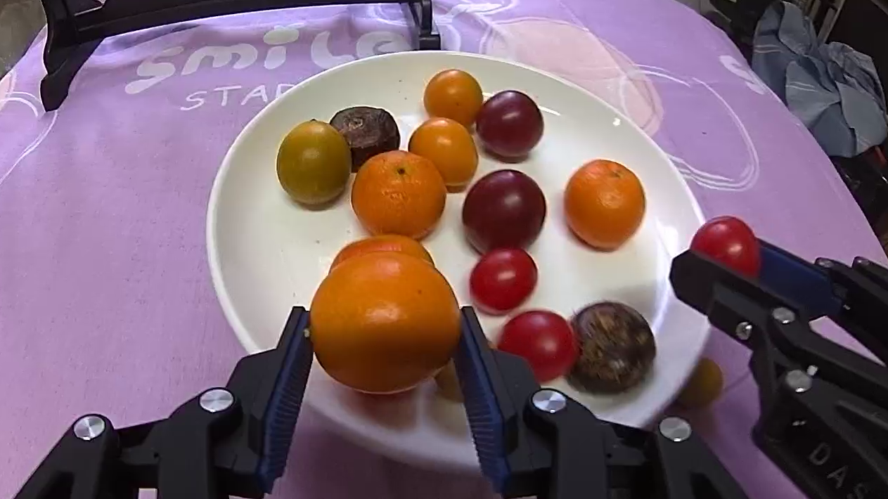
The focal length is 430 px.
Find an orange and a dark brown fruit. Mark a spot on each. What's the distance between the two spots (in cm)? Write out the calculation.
Orange: at (385, 322), depth ~ 9.5 cm
Dark brown fruit: at (619, 348), depth ~ 14.7 cm
Difference in the image plane ~ 9.8 cm
Depth difference = 14.7 - 9.5 = 5.2 cm
Total distance = sqrt(difference in the image plane**2 + depth difference**2) = sqrt(9.8**2 + 5.2**2) = 11.1 cm
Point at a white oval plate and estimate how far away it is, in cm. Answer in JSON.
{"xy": [272, 249], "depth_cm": 20.0}
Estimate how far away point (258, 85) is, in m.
0.291
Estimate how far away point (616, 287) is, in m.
0.194
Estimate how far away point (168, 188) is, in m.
0.232
